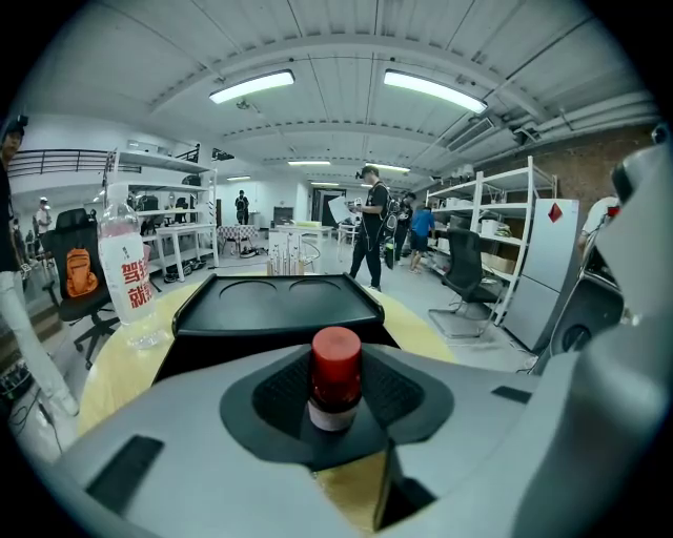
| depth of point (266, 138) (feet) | 9.7 |
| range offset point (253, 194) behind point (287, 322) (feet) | 14.3 |
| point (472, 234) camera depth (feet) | 3.4 |
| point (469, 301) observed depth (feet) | 3.8 |
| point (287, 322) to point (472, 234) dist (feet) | 4.8 |
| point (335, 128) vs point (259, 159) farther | point (259, 159) |
